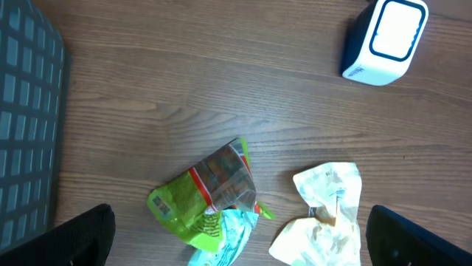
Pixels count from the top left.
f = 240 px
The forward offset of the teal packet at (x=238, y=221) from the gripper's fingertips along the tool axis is 18.1cm.
